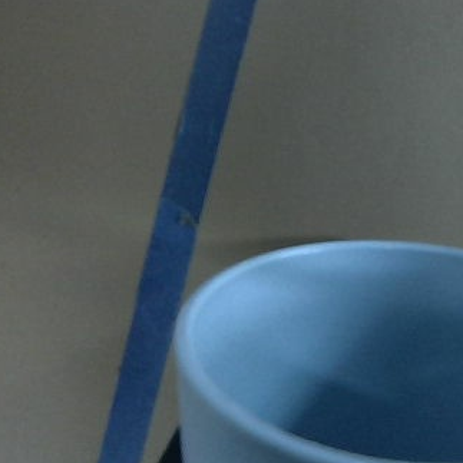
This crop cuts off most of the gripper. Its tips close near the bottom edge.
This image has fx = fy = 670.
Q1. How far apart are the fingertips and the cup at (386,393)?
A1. around 12 mm

